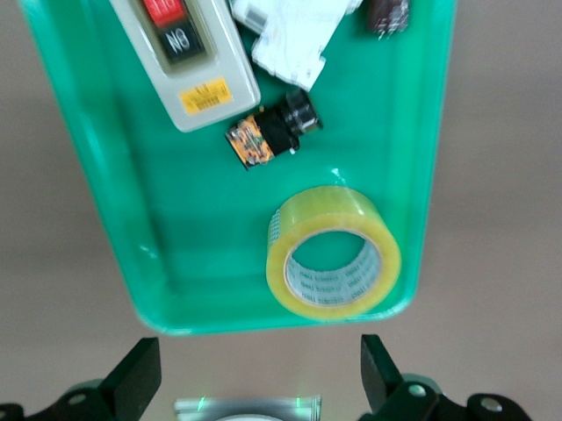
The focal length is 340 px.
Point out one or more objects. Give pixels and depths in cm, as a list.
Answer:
- green tray (105, 175): 25.9 cm
- tape (333, 263): 33.7 cm

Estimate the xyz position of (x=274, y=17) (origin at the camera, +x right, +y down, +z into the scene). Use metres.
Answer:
(-0.006, -0.121, 0.207)

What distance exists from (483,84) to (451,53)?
0.037m

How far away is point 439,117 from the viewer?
0.795 feet

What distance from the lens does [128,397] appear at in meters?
0.120

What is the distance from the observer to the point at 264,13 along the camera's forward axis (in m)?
0.205

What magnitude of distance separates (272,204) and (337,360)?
0.732 ft

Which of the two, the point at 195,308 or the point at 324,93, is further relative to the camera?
the point at 195,308

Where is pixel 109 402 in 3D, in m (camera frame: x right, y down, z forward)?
(-0.057, 0.061, 0.110)

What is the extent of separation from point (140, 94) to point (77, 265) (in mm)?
183

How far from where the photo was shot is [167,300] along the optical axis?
34.0cm

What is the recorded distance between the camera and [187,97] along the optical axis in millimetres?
211

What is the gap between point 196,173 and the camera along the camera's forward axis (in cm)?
28.5

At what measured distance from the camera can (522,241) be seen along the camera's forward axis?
1.088 feet

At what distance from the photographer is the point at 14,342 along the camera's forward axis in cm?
37.4

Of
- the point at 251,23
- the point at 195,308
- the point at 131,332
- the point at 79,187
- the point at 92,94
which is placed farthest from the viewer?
the point at 131,332

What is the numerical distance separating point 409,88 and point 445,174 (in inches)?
3.40

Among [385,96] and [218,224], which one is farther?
[218,224]
